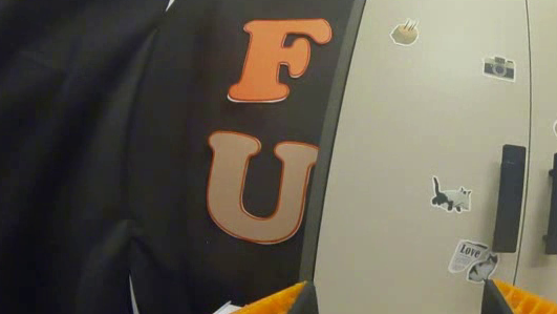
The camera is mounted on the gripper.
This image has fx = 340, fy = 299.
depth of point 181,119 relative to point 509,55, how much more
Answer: Approximately 587 mm
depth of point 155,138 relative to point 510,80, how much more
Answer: Approximately 548 mm
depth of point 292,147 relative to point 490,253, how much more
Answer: Approximately 555 mm
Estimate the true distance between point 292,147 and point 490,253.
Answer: Approximately 602 mm
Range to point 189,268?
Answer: Approximately 887 mm
